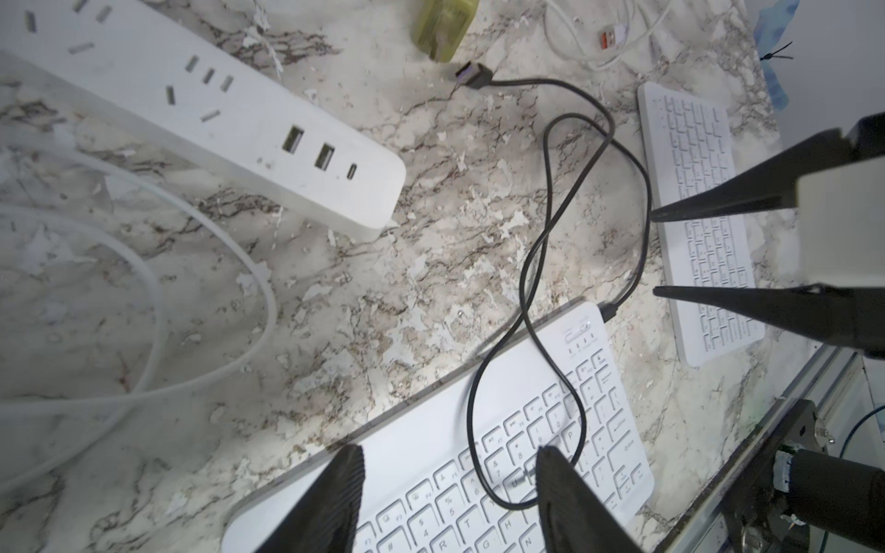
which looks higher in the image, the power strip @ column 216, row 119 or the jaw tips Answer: In the image, the power strip @ column 216, row 119 appears higher than the jaw tips.
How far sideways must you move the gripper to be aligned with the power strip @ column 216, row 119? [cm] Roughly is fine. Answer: Best guess: 10 centimetres left.
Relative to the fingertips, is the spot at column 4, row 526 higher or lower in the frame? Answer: The spot at column 4, row 526 is lower in the frame.
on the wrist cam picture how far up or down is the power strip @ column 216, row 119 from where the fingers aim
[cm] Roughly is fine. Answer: Approximately 9 centimetres up.
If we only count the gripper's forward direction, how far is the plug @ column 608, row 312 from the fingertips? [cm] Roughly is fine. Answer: 14 centimetres in the pointing direction.
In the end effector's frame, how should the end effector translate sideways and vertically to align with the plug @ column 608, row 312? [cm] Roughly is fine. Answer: Move the gripper 13 centimetres right and 4 centimetres down.
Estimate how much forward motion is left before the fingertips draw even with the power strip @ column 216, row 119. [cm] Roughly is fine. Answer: The power strip @ column 216, row 119 is 8 centimetres ahead.
